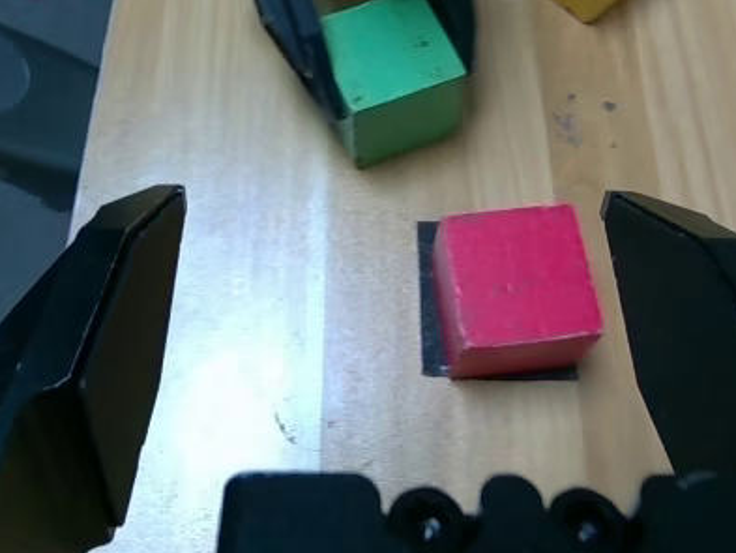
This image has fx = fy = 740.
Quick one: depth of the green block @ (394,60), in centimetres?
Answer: 25.0 centimetres
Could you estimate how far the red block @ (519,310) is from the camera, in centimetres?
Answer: 20.6 centimetres
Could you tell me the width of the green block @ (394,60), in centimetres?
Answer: 4.1 centimetres
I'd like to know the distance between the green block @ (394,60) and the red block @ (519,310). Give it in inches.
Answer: 3.7 inches
